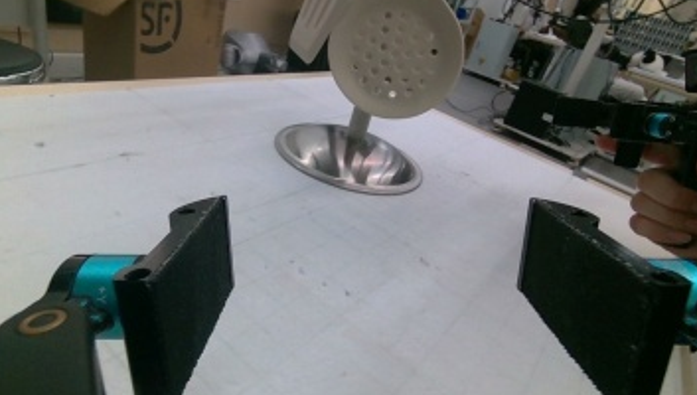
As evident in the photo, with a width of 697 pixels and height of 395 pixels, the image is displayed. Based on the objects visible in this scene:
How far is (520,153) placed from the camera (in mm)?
605

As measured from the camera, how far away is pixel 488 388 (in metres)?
0.217

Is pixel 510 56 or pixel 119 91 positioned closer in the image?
pixel 119 91

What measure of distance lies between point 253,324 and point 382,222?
14.9cm

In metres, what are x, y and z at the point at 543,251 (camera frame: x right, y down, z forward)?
(0.043, 0.012, 0.096)

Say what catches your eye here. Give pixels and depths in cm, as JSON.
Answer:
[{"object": "slotted spoon", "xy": [393, 44], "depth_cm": 36.9}]

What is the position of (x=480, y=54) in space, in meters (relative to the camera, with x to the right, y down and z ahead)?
(1.263, -1.368, 4.154)

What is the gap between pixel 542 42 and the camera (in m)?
3.984

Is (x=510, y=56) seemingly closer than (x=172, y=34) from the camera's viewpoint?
No

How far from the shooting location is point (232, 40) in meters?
2.408

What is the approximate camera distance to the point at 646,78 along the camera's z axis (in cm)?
254.3

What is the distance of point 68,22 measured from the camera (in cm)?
211.9

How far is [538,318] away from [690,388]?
0.093 m

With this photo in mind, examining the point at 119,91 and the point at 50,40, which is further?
the point at 50,40

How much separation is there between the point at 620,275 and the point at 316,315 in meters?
0.174

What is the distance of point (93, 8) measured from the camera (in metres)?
1.482

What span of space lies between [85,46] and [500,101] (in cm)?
310.6

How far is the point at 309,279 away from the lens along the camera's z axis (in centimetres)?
25.1
